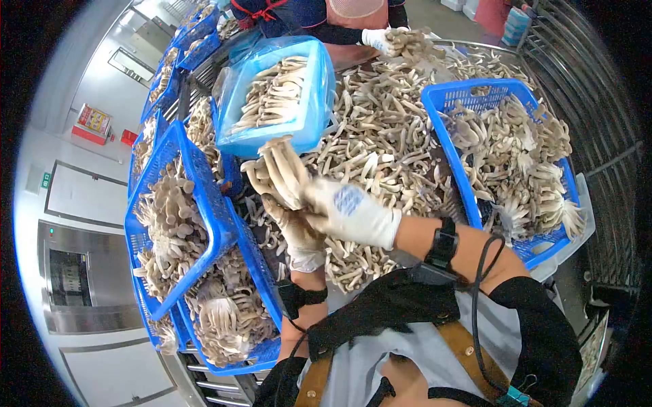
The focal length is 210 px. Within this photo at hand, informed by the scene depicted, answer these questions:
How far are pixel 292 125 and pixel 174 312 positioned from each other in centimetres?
90.7

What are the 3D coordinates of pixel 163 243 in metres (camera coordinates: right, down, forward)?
(-0.440, 0.088, 0.406)

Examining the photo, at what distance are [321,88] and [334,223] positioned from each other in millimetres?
487

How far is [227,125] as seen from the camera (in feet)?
1.89

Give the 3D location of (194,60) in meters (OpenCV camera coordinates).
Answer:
(-1.296, -1.406, 1.248)

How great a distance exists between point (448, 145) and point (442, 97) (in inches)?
7.75

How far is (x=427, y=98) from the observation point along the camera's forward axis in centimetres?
48.3

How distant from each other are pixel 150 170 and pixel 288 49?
66.1 centimetres

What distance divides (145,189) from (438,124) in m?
1.00

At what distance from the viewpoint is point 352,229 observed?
271 mm

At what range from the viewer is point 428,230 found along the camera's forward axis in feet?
0.89

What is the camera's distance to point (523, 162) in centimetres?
44.4

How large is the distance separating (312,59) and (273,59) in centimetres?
21.3

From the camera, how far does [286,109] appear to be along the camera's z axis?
0.51 m

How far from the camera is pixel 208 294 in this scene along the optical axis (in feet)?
1.97

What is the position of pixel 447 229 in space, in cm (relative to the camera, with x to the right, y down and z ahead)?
(15.9, 2.7, 25.7)

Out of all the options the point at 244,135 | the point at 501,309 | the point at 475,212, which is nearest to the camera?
the point at 501,309

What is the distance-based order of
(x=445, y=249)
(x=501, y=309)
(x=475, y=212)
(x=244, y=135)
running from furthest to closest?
(x=244, y=135) → (x=475, y=212) → (x=445, y=249) → (x=501, y=309)

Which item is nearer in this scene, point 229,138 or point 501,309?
point 501,309

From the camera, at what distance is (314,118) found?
544 millimetres

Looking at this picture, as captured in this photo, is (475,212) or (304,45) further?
(304,45)

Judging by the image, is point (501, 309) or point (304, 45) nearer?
point (501, 309)

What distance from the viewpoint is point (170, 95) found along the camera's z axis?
1.22 m
